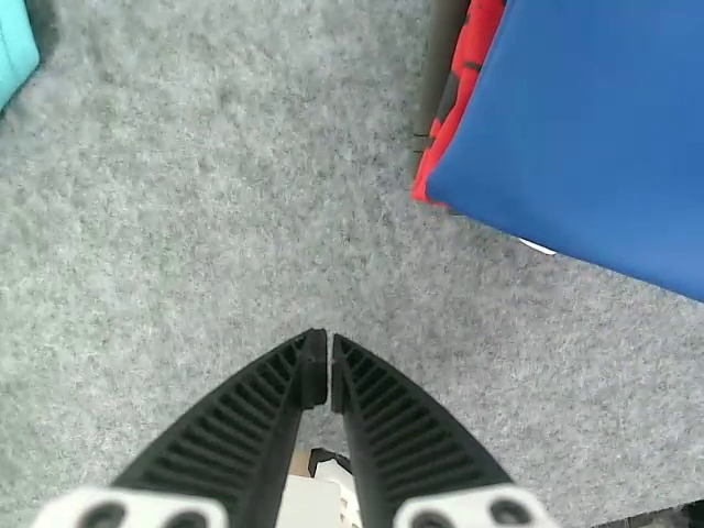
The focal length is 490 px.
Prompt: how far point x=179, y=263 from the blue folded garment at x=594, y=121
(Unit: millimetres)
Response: about 184 mm

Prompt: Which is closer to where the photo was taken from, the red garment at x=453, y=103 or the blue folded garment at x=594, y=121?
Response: the blue folded garment

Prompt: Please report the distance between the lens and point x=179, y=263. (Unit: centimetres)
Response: about 23.6 cm

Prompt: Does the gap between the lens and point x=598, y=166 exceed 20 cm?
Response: no

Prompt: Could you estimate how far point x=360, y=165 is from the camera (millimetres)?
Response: about 224 mm

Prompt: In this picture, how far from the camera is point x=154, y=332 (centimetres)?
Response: about 24.6 cm

